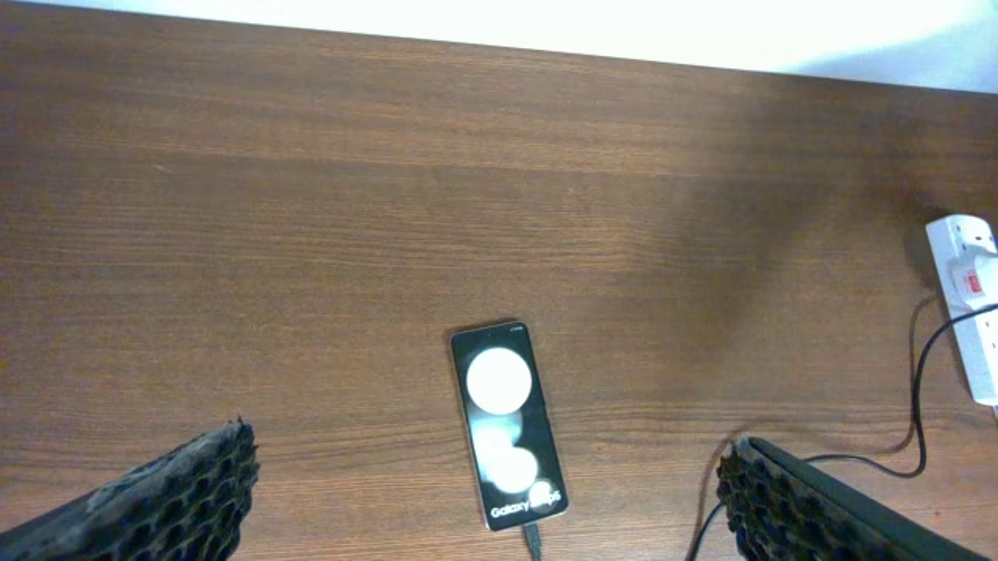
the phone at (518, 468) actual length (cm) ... 17
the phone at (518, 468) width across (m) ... 0.07
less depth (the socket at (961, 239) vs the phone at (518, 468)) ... phone
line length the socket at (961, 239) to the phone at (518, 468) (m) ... 0.56
